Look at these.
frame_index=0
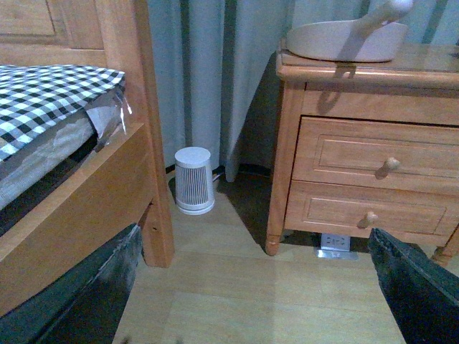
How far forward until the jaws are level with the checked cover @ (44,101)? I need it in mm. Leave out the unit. 238
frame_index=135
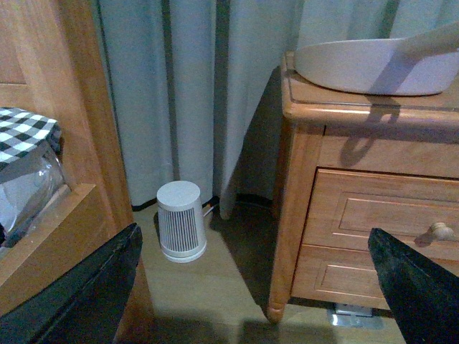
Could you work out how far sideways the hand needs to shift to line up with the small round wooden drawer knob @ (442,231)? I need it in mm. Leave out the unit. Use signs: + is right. 294
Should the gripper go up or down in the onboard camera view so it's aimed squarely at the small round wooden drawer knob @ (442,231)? down
